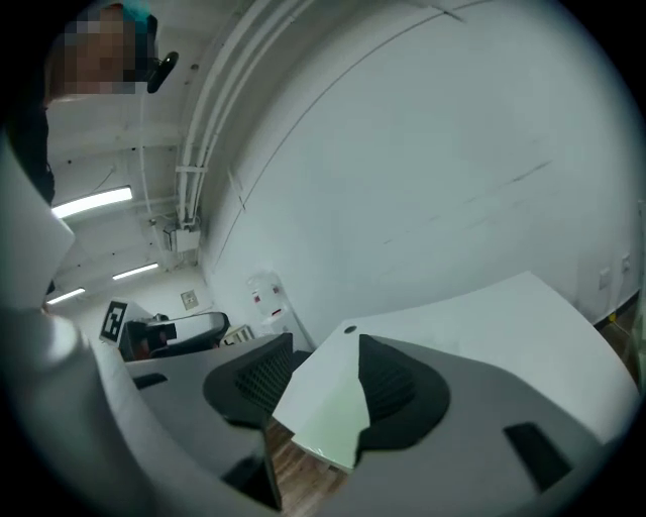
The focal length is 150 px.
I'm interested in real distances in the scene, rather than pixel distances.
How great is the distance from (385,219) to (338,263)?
15.81 inches

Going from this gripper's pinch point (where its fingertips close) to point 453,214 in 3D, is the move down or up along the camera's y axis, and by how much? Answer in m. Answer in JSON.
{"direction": "up", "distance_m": 0.241}

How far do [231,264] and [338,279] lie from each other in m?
1.900

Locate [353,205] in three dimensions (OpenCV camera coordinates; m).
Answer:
(0.163, -0.291, 0.827)

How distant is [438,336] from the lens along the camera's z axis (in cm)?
35.1

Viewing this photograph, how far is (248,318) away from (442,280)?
2680 millimetres

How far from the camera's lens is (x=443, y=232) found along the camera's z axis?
0.592m

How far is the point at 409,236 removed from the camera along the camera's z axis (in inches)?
27.38

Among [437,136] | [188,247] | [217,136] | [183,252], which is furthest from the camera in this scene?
[183,252]

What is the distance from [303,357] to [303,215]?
3.741 ft

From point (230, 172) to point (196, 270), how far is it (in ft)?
12.957

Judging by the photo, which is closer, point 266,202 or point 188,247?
point 266,202

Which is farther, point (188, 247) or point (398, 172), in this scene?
point (188, 247)

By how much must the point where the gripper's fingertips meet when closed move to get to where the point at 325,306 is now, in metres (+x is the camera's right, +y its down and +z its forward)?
(0.011, 0.334, 1.053)

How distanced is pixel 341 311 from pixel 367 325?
44.8 centimetres

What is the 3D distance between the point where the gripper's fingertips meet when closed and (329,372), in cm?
46.8

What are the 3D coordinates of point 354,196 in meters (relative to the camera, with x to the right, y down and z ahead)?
(0.166, -0.338, 0.809)

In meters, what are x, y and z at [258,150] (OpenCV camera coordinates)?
(-0.620, -0.997, 1.198)

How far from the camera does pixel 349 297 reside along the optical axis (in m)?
0.999

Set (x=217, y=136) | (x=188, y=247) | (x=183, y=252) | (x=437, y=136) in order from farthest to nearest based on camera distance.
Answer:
(x=183, y=252) → (x=188, y=247) → (x=217, y=136) → (x=437, y=136)

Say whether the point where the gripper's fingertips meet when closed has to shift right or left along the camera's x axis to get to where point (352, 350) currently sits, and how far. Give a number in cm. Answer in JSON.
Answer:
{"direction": "right", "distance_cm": 11.0}

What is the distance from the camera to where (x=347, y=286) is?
990 mm

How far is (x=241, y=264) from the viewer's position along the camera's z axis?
190.3 cm

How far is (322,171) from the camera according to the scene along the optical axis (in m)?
0.884

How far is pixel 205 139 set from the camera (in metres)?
1.007

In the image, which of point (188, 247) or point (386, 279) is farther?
point (188, 247)

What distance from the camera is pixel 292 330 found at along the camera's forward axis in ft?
4.456
